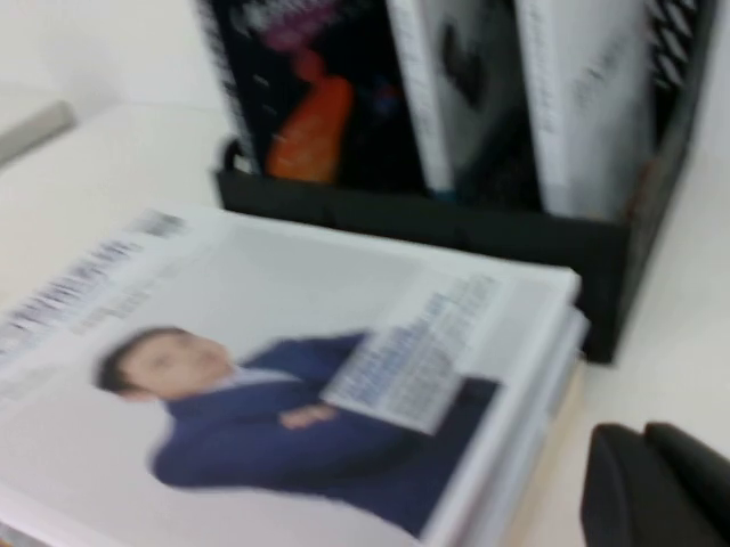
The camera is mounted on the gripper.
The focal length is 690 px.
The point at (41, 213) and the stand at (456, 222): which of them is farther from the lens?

I think the point at (41, 213).

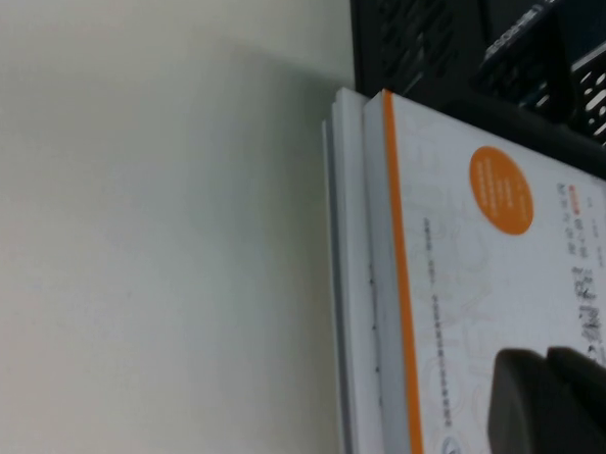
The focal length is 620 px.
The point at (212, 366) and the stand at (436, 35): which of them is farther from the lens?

I think the stand at (436, 35).

